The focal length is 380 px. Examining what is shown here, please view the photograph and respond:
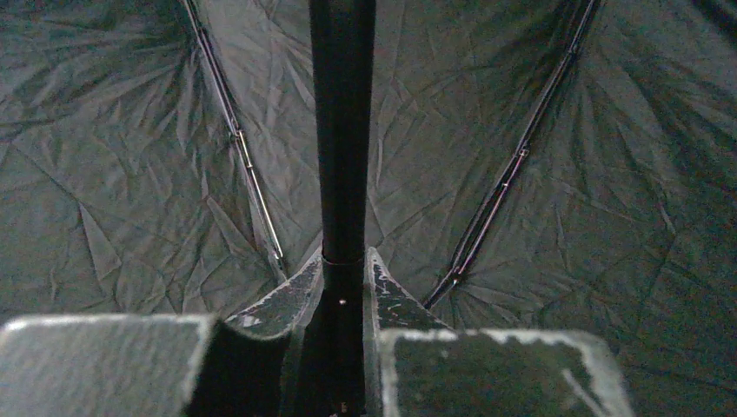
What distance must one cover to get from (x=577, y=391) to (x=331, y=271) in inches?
2.93

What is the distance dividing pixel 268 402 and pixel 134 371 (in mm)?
26

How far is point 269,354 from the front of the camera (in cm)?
4.4

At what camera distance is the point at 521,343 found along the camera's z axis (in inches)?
1.30

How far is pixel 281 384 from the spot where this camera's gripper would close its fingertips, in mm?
96

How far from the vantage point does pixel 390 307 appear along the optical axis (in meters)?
0.09

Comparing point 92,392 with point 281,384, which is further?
point 281,384

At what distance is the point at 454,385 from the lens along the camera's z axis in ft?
0.10

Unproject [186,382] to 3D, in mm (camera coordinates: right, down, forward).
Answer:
(-15, 14, 31)

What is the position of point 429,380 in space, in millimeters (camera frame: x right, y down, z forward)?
(5, 14, 31)

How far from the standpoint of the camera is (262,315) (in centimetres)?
7.9

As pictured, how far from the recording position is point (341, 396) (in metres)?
0.12

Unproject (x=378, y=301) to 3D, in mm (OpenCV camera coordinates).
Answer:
(3, 21, 89)

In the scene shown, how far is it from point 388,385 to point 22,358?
0.03m

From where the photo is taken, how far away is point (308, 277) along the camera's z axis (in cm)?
10.6

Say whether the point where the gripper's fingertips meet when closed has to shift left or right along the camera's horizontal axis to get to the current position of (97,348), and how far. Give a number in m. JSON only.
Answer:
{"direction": "left", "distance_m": 0.018}

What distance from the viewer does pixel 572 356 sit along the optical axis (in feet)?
0.11

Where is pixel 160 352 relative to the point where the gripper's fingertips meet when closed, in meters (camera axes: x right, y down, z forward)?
(-0.012, -0.005, -0.117)

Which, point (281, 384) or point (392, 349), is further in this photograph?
point (281, 384)

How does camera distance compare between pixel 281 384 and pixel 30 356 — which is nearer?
pixel 30 356

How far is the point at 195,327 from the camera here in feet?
0.11
